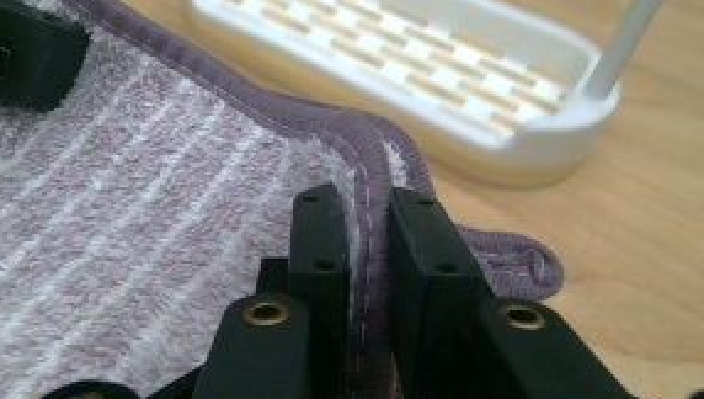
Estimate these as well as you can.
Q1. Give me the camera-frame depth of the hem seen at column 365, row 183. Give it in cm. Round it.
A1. 10 centimetres.

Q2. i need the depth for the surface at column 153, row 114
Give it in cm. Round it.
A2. 13 centimetres.

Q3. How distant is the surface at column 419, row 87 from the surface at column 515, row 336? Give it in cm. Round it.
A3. 13 centimetres.

